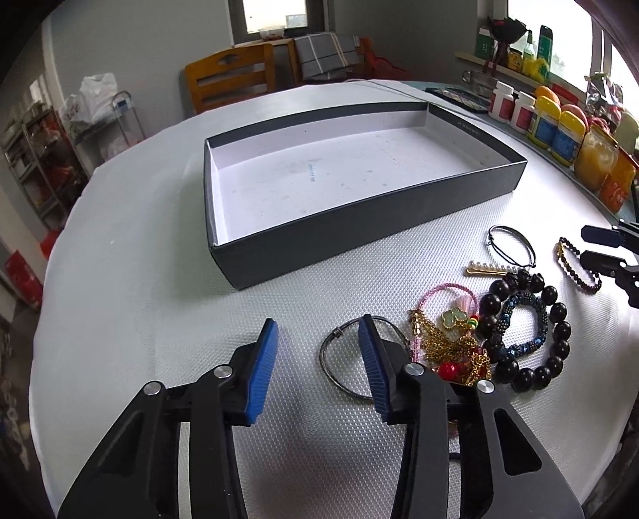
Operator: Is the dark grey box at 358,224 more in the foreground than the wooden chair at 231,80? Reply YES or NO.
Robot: YES.
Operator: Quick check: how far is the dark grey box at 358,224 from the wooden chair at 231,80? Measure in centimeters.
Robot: 115.9
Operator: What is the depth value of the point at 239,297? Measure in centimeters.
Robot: 14.4
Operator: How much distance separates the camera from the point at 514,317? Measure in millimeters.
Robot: 120
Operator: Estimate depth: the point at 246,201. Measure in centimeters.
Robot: 19.8
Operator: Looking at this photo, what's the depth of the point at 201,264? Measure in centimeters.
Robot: 16.2
